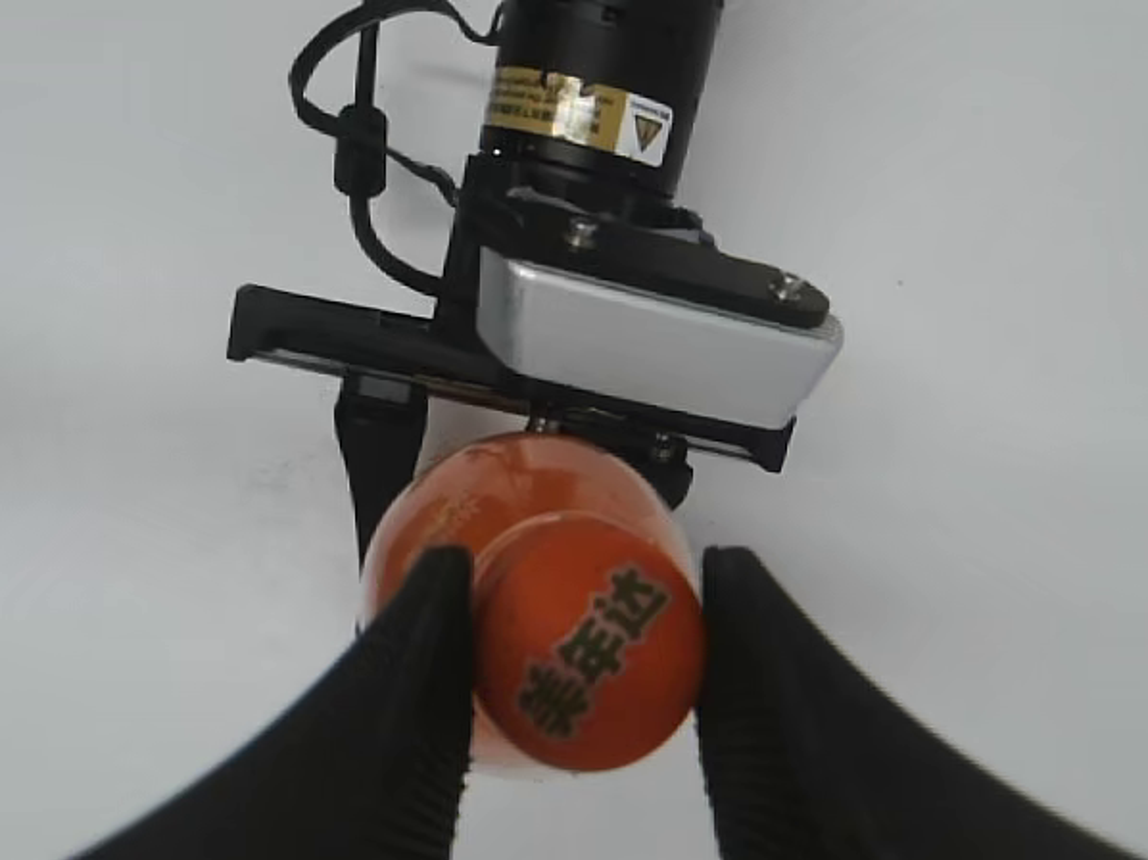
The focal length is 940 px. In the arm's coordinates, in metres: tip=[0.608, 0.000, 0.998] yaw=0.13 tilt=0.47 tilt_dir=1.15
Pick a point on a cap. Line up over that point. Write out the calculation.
Cap: pixel (594, 645)
Where the gripper would land: (589, 626)
Offset right in the picture: about -0.003 m
Offset up in the picture: about 0.000 m
Picture right, in the arm's axes = (cos(yaw), sin(yaw)) = (cos(0.13), sin(0.13)) = (0.992, 0.130)
Picture up, in the arm's axes = (-sin(yaw), cos(yaw)) = (-0.130, 0.992)
Move = offset right * picture right + offset up * picture up = -0.003 * (0.992, 0.130) + 0.000 * (-0.130, 0.992) = (-0.003, 0.000) m
New position = tip + move = (0.608, 0.000) + (-0.003, 0.000) = (0.605, 0.000) m
Distance to move = sqrt((-0.003)^2 + 0.000^2) = 0.003 m
Already lined up (within 0.02 m)? 0.003 < 0.02, so yes
